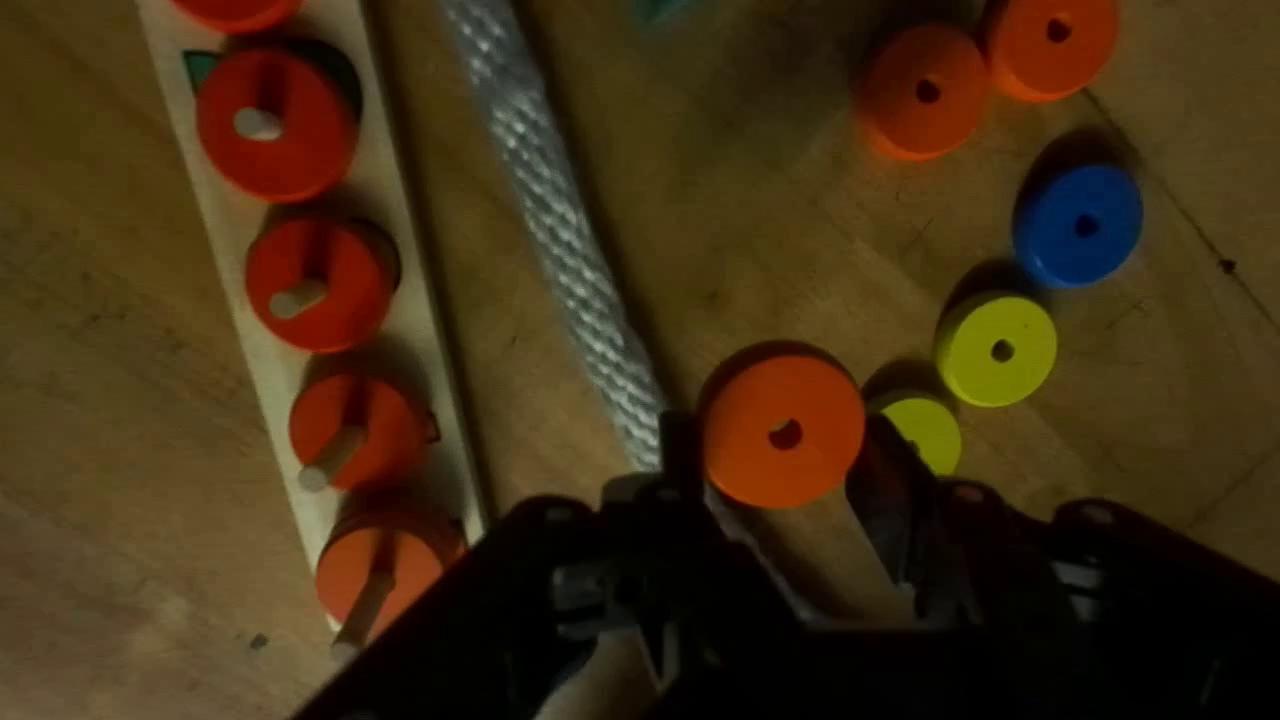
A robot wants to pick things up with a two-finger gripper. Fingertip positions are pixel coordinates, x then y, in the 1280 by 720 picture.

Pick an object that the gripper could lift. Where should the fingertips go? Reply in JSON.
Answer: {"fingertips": [[885, 355], [1087, 333]]}

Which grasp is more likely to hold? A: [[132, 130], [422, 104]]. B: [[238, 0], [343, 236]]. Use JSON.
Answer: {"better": "A", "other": "blocked"}

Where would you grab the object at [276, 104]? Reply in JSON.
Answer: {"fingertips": [[164, 95], [397, 156]]}

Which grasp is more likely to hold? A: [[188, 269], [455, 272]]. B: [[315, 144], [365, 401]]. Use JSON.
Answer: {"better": "A", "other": "blocked"}

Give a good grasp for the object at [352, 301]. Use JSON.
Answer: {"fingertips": [[227, 366], [432, 205]]}

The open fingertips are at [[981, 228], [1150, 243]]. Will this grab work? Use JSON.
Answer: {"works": true}

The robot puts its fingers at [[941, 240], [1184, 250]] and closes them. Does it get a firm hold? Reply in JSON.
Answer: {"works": true}

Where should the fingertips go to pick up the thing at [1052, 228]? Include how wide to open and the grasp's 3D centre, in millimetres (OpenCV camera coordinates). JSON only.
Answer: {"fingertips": [[979, 147], [1155, 291]], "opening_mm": 76, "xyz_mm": [130, -43, 223]}

